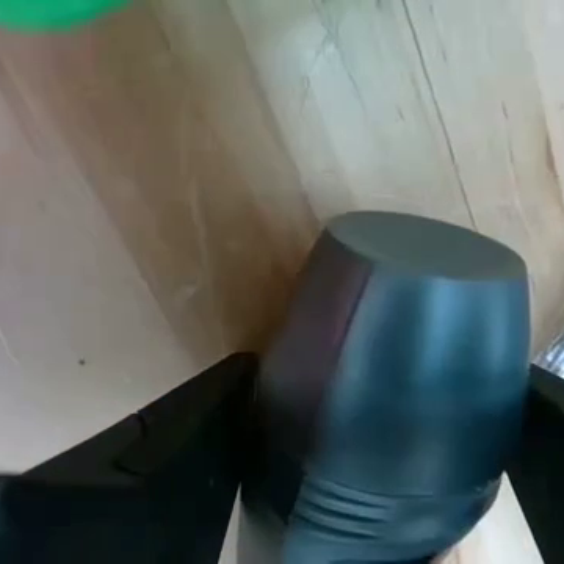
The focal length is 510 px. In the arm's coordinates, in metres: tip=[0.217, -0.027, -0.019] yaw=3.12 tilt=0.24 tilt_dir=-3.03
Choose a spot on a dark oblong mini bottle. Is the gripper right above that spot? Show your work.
Dark oblong mini bottle: pixel (392, 368)
Where the gripper would land: (369, 370)
Error right in the image: about -0.006 m, after correcting for the viewing angle (in raw pixels, the point is right of the landing spot)
Error up in the image: about 0.017 m
Image right, in the arm's axes = (cos(yaw), sin(yaw)) = (cos(3.12), sin(3.12)) = (-1.000, 0.022)
Image up, in the arm's axes = (-sin(yaw), cos(yaw)) = (-0.022, -1.000)
Move = error right * image right + error up * image up = -0.006 * (-1.000, 0.022) + 0.017 * (-0.022, -1.000) = (0.006, -0.017) m
Goal = tip + move = (0.217, -0.027) + (0.006, -0.017) = (0.223, -0.044) m
Distance to move = sqrt(0.006^2 + (-0.017)^2) = 0.018 m
Lined up (within 0.02 m)? 0.018 < 0.02, so yes
